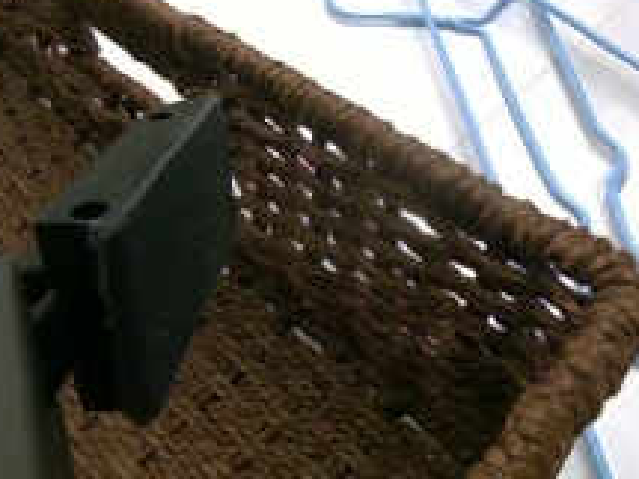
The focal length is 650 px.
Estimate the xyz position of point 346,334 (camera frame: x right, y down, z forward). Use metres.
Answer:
(0.010, 0.032, 0.222)

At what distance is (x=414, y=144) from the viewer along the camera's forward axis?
0.138 metres

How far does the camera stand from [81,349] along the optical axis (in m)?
0.083

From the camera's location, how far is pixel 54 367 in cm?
7.8

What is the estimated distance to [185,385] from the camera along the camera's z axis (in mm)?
239

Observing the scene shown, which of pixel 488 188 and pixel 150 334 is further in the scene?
pixel 488 188

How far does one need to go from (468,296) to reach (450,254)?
0.43 inches

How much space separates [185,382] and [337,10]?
0.787 ft

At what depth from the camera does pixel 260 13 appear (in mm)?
390

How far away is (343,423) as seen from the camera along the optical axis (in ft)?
0.727

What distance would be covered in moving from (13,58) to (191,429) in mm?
245

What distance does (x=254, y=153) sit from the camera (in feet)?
0.646

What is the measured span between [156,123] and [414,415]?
0.503 ft

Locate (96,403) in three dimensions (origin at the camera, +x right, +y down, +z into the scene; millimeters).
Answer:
(-27, 20, 85)

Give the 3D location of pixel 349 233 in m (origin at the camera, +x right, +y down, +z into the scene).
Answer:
(0.009, -0.002, 0.175)

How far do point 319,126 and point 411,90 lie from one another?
18.3 centimetres

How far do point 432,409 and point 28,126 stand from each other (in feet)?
0.809

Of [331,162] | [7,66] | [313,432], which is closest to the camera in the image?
[331,162]

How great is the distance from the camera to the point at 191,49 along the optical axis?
189mm

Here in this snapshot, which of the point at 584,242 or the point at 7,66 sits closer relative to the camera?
the point at 584,242

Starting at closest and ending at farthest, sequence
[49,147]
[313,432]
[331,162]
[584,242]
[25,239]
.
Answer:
[584,242] < [331,162] < [313,432] < [25,239] < [49,147]

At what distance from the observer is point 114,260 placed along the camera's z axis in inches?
3.05

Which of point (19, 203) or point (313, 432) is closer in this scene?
point (313, 432)
